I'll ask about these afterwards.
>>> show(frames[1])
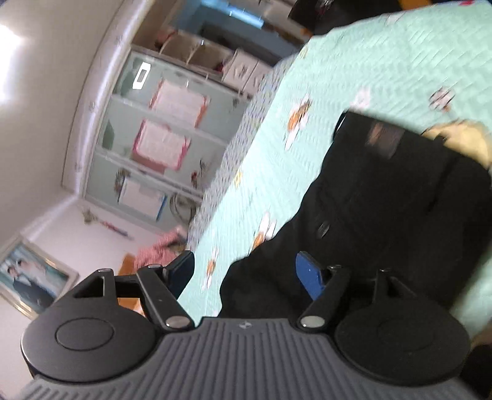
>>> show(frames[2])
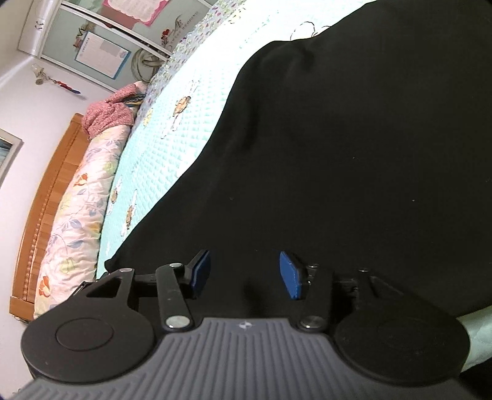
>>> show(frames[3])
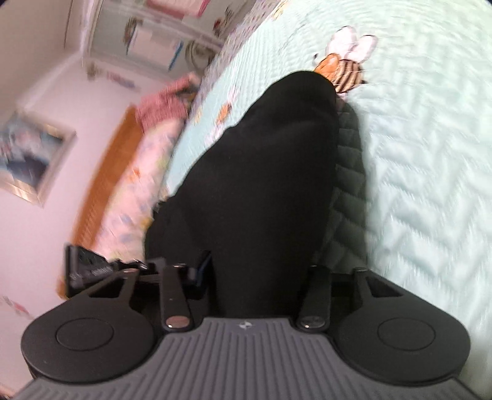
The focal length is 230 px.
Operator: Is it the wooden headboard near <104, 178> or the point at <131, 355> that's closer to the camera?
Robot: point at <131, 355>
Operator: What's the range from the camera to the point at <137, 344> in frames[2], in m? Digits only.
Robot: 0.05
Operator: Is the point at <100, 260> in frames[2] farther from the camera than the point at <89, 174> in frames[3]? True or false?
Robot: False.
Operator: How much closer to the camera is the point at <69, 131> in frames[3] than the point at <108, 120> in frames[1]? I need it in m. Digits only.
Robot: 0.79
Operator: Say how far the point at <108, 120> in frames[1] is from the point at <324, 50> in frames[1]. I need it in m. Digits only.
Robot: 2.78
